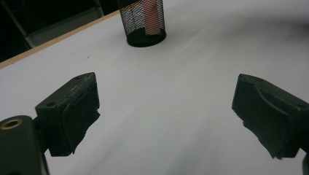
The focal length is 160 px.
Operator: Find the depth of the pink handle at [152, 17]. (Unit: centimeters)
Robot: 28.9 cm.
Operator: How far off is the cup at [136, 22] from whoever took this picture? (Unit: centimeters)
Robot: 28.7 cm.
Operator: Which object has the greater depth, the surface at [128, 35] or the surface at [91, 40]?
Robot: The surface at [91, 40].
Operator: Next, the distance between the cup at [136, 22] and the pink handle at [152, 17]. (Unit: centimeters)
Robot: 3.0 cm.
